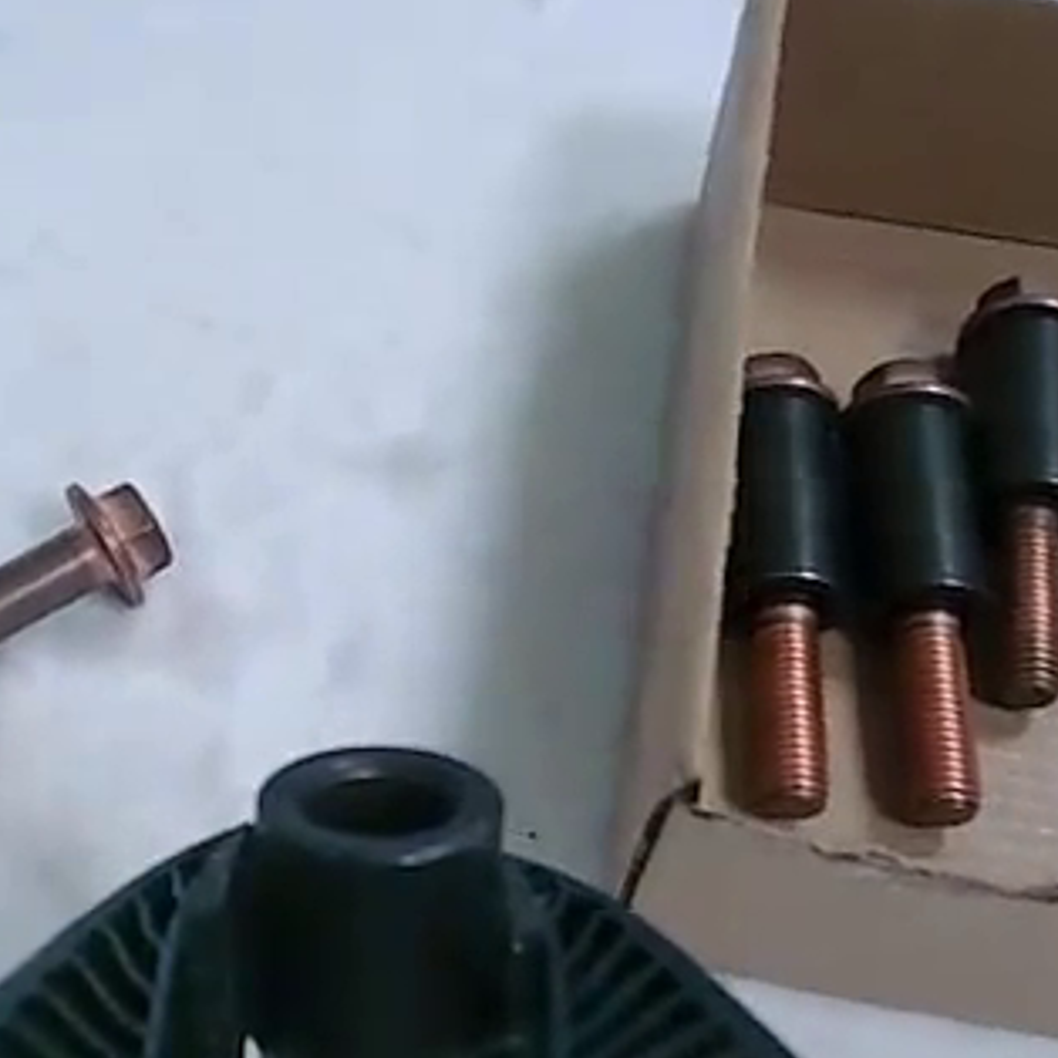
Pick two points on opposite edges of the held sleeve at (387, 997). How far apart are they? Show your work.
Physical span ≈ 2.3 cm
Edge pixels: (236, 1006), (519, 990)
Apparent span = √((519 − 236)² + (1006 − 990)²) = 283 px
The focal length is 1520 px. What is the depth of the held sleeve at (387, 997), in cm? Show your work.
Depth = focal length × physical span / apparent span = 1520 × 2.3 / 283 = 12.4 cm
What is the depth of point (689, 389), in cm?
22.4
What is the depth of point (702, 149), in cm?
29.0
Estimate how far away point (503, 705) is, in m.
0.226
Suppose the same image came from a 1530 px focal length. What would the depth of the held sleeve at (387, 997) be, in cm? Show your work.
Depth = focal length × physical span / apparent span = 1530 × 2.3 / 283 = 12.4 cm
